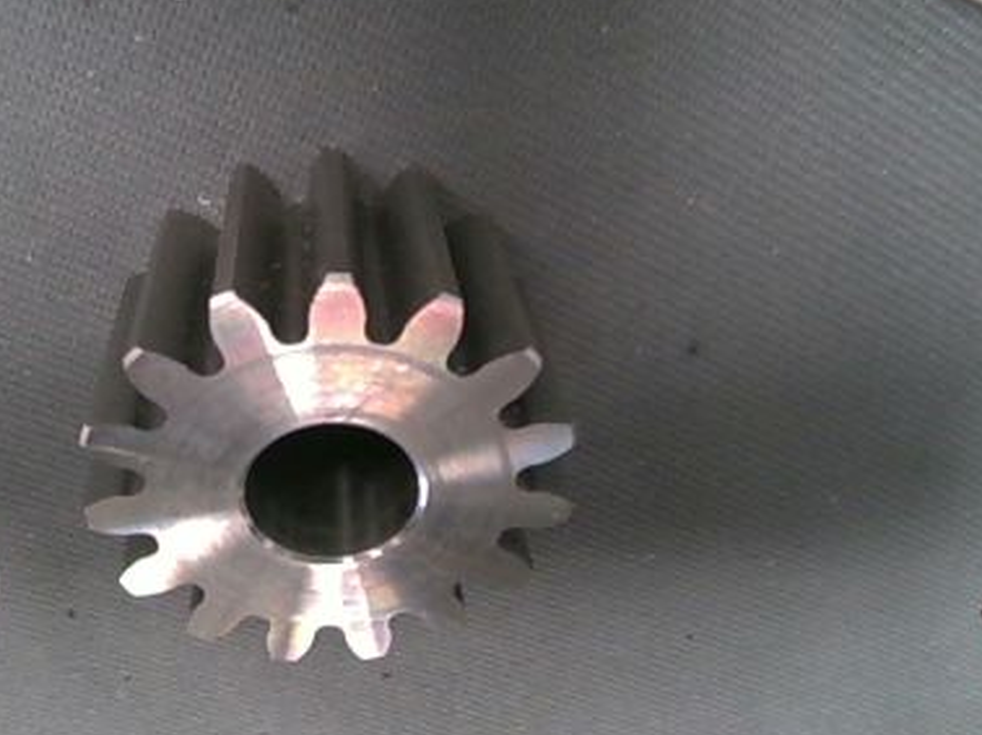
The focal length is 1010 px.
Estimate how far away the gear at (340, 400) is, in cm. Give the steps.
Physical span ≈ 3.9 cm
Endpoints: (96, 493), (529, 329)
Span in the image = √((529 − 96)² + (493 − 329)²) = 463 px
Depth = focal length × physical span ÷ span in the image = 1010 × 3.9 ÷ 463 = 8.5 cm
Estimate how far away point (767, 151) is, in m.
0.101
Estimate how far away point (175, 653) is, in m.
0.130
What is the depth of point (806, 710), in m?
0.147
